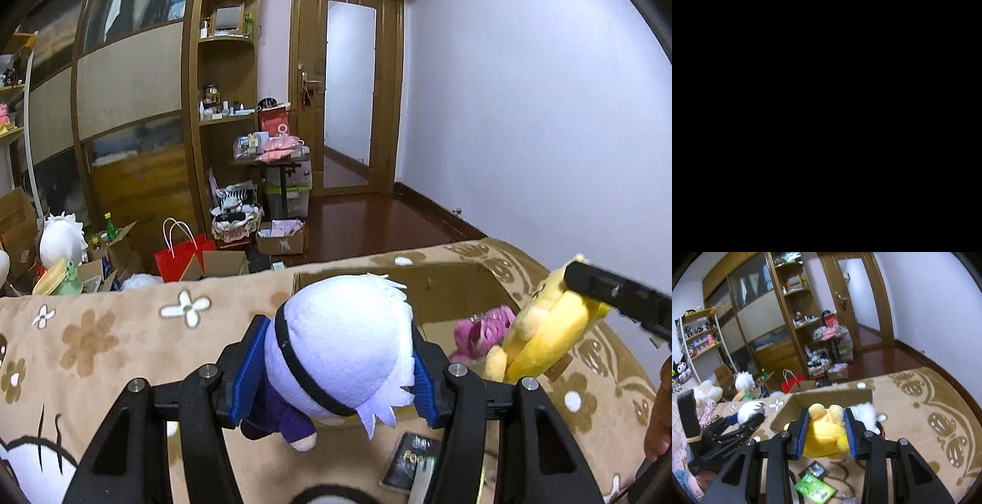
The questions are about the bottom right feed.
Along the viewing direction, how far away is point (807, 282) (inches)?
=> Roughly 43.7 inches.
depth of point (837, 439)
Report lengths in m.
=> Roughly 0.100 meters.
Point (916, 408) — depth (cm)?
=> Roughly 28.1 centimeters.
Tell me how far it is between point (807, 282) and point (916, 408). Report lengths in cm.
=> Roughly 163.8 centimeters.
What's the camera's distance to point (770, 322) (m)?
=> Roughly 1.188 meters.
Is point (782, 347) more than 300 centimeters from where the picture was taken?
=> Nope.
